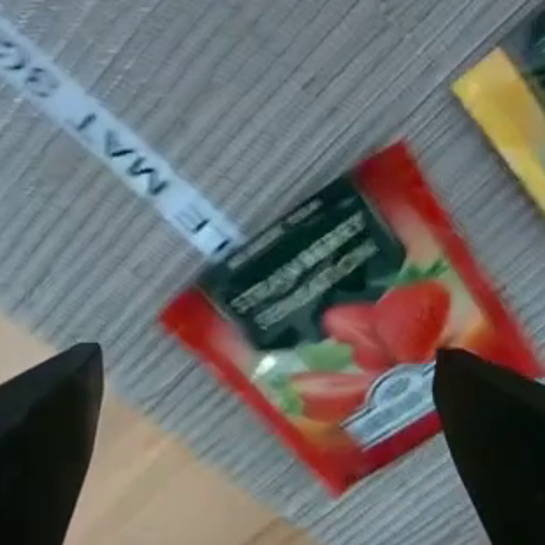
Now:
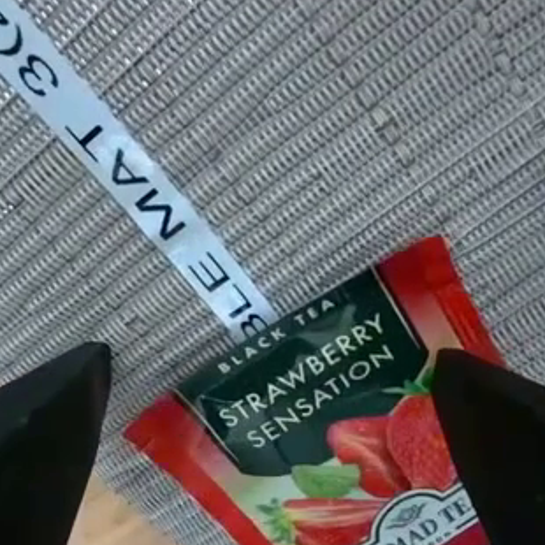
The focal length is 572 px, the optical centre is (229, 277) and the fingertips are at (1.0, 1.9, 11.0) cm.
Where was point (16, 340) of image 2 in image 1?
[49, 295]
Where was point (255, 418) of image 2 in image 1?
[260, 305]
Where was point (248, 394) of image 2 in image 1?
[254, 285]
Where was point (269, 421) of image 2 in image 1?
[272, 307]
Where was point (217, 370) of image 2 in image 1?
[226, 267]
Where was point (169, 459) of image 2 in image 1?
[192, 342]
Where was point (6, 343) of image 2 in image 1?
[42, 300]
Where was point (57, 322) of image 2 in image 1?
[78, 278]
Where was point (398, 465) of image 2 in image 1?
[386, 344]
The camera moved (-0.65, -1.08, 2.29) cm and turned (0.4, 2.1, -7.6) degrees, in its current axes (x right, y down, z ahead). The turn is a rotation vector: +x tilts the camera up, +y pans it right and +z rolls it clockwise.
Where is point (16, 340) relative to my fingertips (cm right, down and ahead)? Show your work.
Match in image 1: (49, 295)
Lens distortion: small
With the camera's turn undone = (49, 295) rotated by (-0.4, -2.1, 7.6) degrees = (25, 274)
Shift in y = 274 - 340 = -66 px
Pixels from centre = 274 - 277 = -3 px
Depth = (focal length * move down - pixels from centre * move ahead) / shift = (572 * (-1.08) - (-3) * 2.29) / (-66) = (-617.76 - (-6.87)) / (-66) = -610.89 / (-66) = 9.3 cm
Right of the camera = (x - centre x) * depth / focal length = (16 - 229) * 9.3 / 572 = -3.5 cm
Down from the camera = (y - centre y) * depth / focal length = (340 - 277) * 9.3 / 572 = 1.0 cm
From the fingertips = (right, down, depth) - fingertips = (-3.5, 1.0, 9.3) - (1.0, 1.9, 11.0) = (-4.5, -0.9, -1.7) cm
Is that point where the fingertips would close? maybe
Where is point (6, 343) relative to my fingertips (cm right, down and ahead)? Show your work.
Match in image 1: (42, 300)
Lens distortion: small
With the camera's turn undone = (42, 300) rotated by (-0.4, -2.1, 7.6) degrees = (17, 278)
Shift in y = 278 - 343 = -65 px
Pixels from centre = 278 - 277 = 1 px
Depth = (focal length * move down - pixels from centre * move ahead) / shift = (572 * (-1.08) - 1 * 2.29) / (-65) = (-617.76 - 2.29) / (-65) = -620.05 / (-65) = 9.5 cm
Right of the camera = (x - centre x) * depth / focal length = (6 - 229) * 9.5 / 572 = -3.7 cm
Down from the camera = (y - centre y) * depth / focal length = (343 - 277) * 9.5 / 572 = 1.1 cm
From the fingertips = (right, down, depth) - fingertips = (-3.7, 1.1, 9.5) - (1.0, 1.9, 11.0) = (-4.7, -0.8, -1.5) cm
Is that point where the fingertips would close? maybe
